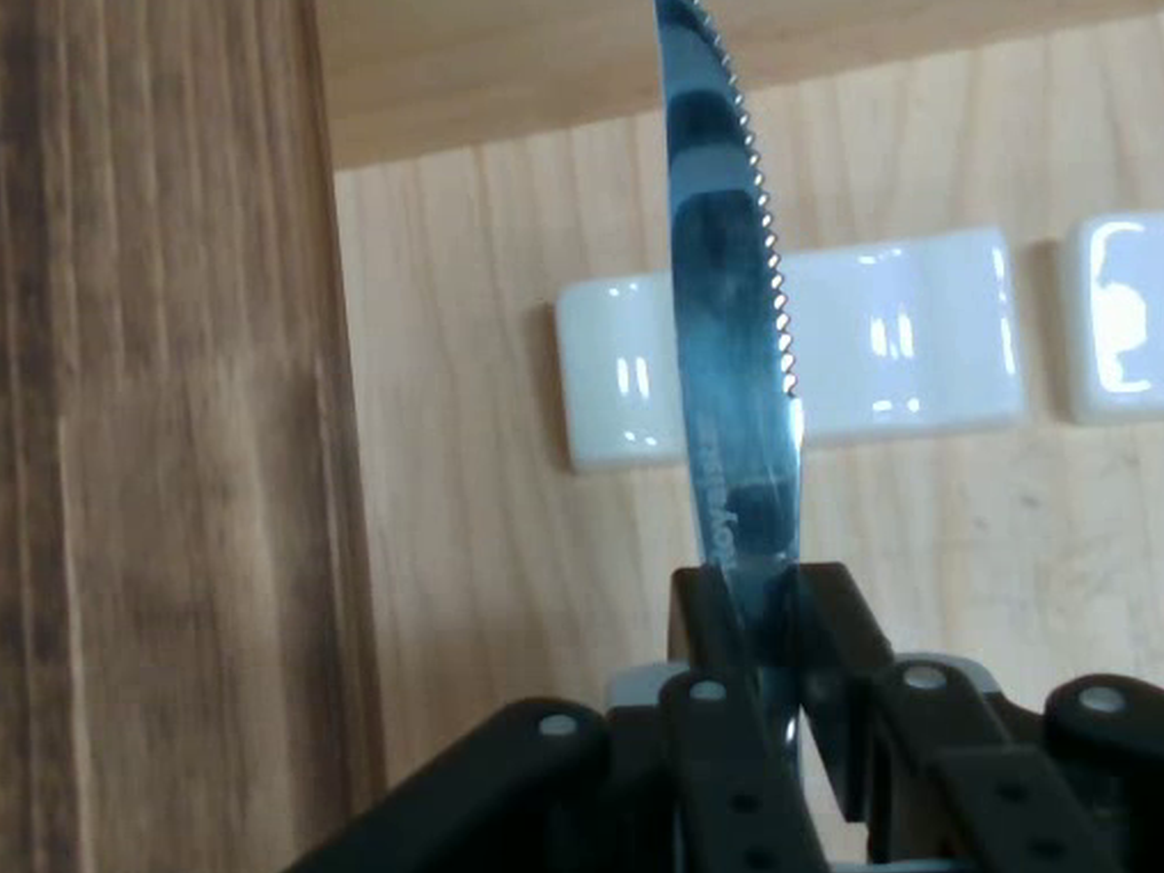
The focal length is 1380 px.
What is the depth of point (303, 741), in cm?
23.1
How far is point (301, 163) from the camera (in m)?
0.25
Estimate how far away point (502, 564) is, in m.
0.34
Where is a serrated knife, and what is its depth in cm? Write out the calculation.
Location: (725, 349)
Endpoints: (680, 352), (792, 341)
Size in the image = √((792 - 680)² + (352 - 341)²) = 113 px
Real size ≈ 1.6 cm
Distance from the camera = focal length · real size / size in the image = 1380 · 1.6 / 113 = 19.5 cm
